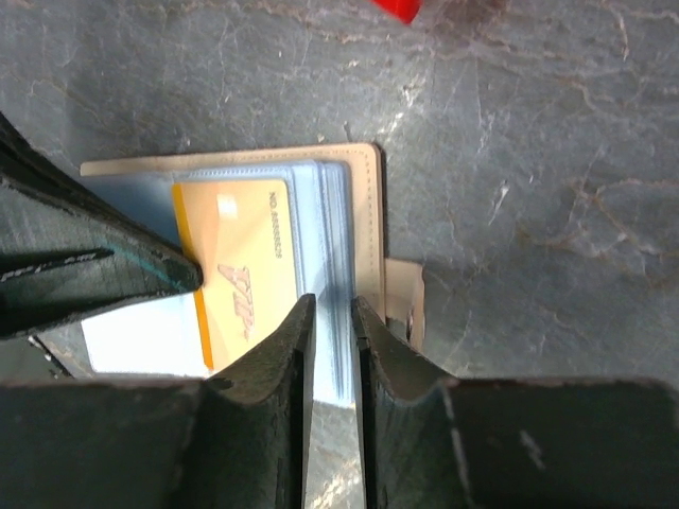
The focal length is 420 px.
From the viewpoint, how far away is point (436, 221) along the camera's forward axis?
0.140m

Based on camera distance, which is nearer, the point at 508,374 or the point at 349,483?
the point at 508,374

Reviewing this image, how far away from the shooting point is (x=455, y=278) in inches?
5.57

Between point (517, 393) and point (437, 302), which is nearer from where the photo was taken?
point (517, 393)

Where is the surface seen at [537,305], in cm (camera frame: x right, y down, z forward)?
(6.4, 1.6, 13.2)

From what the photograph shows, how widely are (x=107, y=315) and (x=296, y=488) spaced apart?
17.6 centimetres

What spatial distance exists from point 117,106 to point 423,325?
0.167 metres

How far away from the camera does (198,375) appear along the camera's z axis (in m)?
0.196

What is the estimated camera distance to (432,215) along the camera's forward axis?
0.140m

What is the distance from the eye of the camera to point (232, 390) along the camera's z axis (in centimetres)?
7.0

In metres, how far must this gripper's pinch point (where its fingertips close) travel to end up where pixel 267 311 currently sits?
0.031

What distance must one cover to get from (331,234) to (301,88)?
54mm

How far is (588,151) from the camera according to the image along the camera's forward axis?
11.7 cm

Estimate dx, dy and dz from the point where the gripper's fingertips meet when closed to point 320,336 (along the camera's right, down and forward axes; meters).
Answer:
(-0.004, 0.013, 0.009)

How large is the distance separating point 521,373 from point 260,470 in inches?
4.33

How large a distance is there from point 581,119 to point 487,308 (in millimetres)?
63

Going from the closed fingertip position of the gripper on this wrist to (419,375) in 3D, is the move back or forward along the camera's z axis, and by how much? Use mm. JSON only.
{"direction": "back", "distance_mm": 71}

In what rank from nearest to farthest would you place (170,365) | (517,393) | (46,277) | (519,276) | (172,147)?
(517,393), (519,276), (46,277), (172,147), (170,365)

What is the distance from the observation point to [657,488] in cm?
2.9

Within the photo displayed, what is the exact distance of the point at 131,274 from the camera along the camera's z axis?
16.3 centimetres

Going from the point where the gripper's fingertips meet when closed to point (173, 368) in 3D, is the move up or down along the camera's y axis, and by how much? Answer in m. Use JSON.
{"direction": "down", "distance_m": 0.038}

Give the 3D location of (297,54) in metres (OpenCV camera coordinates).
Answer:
(-0.014, -0.072, 0.147)

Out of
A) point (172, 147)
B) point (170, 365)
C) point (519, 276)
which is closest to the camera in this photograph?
point (519, 276)

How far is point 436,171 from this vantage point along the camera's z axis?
136 mm

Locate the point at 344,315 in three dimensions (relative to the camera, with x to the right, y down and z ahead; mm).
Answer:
(2, 22, 155)

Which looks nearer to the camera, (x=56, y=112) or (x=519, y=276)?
(x=519, y=276)

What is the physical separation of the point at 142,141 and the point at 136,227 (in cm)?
4.6
